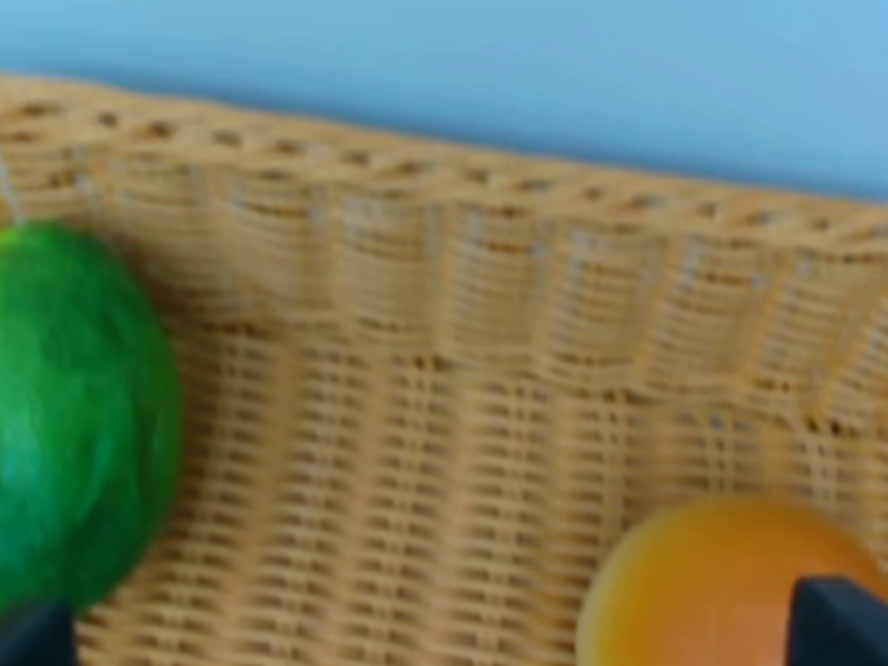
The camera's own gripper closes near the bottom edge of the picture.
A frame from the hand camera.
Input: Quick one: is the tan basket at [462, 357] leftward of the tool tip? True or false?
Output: false
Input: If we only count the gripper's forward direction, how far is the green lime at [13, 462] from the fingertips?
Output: Roughly 11cm.
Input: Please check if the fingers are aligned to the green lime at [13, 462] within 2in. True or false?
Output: false
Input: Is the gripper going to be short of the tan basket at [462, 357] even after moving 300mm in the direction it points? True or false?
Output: false
